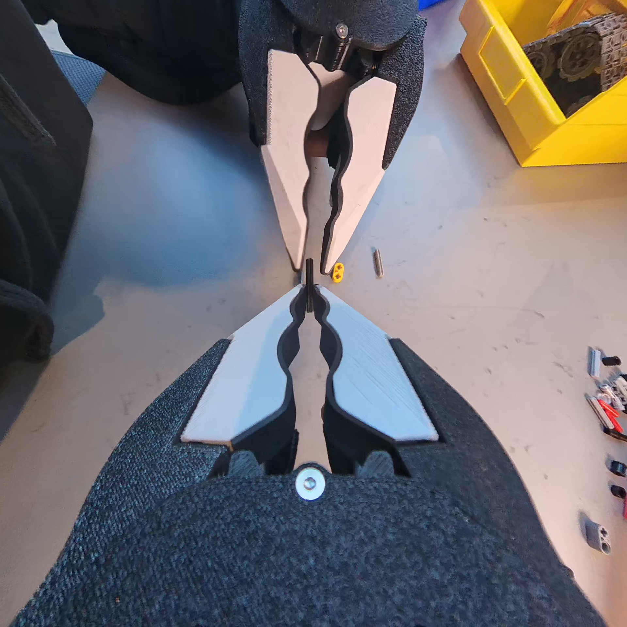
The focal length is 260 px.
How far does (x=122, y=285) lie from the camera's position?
0.18 m

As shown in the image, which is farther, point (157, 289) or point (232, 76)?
point (232, 76)

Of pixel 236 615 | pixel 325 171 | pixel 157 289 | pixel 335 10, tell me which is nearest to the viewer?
pixel 236 615

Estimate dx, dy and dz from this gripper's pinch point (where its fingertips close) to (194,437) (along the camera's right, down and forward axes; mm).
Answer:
(-29, 44, -89)

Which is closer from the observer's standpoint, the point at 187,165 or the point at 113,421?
the point at 113,421

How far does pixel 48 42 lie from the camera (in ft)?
0.75

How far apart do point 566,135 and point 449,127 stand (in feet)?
0.34

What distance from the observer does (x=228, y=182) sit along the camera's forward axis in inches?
8.63

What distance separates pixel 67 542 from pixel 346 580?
0.17m

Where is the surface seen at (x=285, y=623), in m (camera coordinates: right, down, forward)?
(-0.004, 0.043, 0.037)

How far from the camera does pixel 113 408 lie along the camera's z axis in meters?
0.16

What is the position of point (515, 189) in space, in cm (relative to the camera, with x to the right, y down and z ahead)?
(20.6, -12.7, 26.9)

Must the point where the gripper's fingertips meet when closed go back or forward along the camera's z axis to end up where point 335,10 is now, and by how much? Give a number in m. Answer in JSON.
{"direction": "back", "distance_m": 0.032}

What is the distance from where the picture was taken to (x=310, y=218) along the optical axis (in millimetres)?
220

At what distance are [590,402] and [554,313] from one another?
7.2 centimetres

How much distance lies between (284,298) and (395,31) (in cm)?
14.0

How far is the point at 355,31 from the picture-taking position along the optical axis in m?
0.12

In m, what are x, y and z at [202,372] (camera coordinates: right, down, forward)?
(-0.034, 0.018, 0.081)

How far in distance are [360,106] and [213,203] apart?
130mm

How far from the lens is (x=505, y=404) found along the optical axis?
194 millimetres

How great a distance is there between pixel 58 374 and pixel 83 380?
0.01 m

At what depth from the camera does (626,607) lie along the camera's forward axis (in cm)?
16.3

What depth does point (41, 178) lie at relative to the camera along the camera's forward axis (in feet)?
0.54

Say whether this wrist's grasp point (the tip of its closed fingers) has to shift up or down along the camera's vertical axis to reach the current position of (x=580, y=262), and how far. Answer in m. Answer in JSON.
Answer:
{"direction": "up", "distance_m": 0.034}

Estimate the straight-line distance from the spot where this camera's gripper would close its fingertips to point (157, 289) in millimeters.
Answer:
112

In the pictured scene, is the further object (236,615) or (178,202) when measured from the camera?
(178,202)

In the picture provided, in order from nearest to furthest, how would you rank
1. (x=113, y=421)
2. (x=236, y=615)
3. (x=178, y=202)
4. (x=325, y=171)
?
(x=236, y=615) → (x=113, y=421) → (x=178, y=202) → (x=325, y=171)
